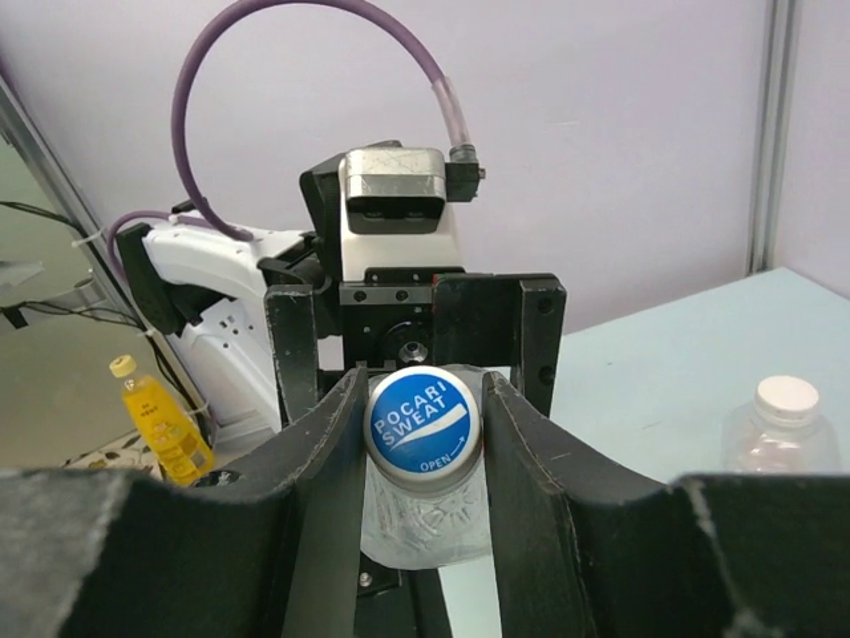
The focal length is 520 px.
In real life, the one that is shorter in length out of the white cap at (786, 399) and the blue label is the blue label.
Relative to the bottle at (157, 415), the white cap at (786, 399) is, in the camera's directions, 0.647 m right, 0.076 m up and 0.361 m back.
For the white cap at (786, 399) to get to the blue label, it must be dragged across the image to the left.
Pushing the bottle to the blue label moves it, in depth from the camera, closer
